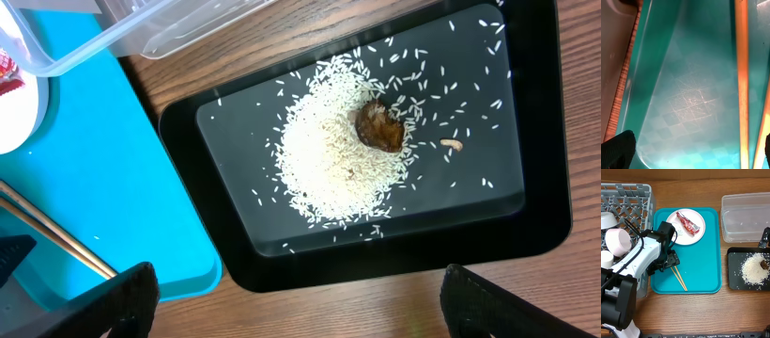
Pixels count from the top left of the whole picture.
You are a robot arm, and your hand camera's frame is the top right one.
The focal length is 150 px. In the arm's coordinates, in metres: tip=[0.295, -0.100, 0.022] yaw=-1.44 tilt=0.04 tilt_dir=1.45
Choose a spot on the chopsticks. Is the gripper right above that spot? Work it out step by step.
Chopsticks: pixel (742, 84)
Where the gripper would land: (701, 113)
Offset right in the picture ≈ 0.028 m
Offset up in the picture ≈ 0.028 m
Picture right, in the arm's axes = (cos(yaw), sin(yaw)) = (cos(-1.44), sin(-1.44)) = (0.130, -0.991)
Picture up, in the arm's axes = (-sin(yaw), cos(yaw)) = (0.991, 0.130)
Move = offset right × picture right + offset up × picture up = 0.028 × (0.130, -0.991) + 0.028 × (0.991, 0.130) = (0.031, -0.024) m
New position = tip + move = (0.295, -0.100) + (0.031, -0.024) = (0.326, -0.124) m
Length of the move = √(0.031² + (-0.024)²) = 0.039 m
Lined up (within 0.02 m)? 0.039 ≥ 0.02, so no
